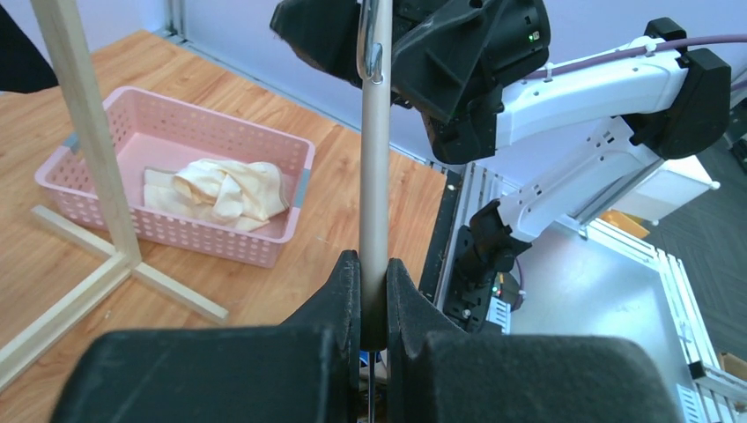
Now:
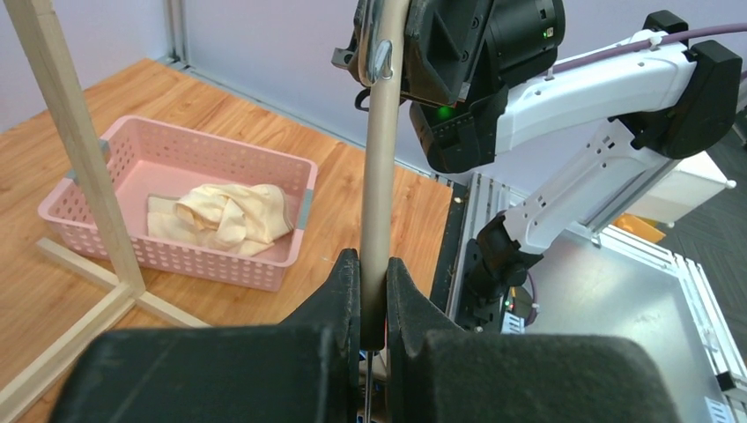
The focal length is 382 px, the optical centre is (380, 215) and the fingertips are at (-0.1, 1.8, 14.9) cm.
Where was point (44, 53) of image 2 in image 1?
[56, 14]
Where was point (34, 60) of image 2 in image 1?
[45, 21]
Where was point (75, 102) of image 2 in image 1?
[82, 66]
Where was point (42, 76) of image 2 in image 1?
[51, 37]
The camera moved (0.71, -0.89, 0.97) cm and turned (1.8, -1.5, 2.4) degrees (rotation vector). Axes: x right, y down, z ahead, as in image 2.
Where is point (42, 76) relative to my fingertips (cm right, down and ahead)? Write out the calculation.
Match in image 1: (51, 37)
Lens distortion: small
Without the rotation = (51, 37) rotated by (-1.8, 1.5, -2.4) degrees = (66, 68)
Shift in x = 66 - 42 = 24 px
Pixels from centre = 66 - 380 = -314 px
Depth = (focal length * move right - pixels from centre * move ahead) / shift = (382 * 0.71 - (-314) * 0.97) / 24 = (271.22 - (-304.58)) / 24 = 575.8 / 24 = 24.0 cm
Right of the camera ≈ -21.5 cm
Down from the camera ≈ -8.9 cm
Offset = (right, down, depth) - fingertips = (-21.5, -8.9, 24.0) - (-0.1, 1.8, 14.9) = (-21.4, -10.7, 9.1) cm
If I closed now, would that point be between the fingertips? no
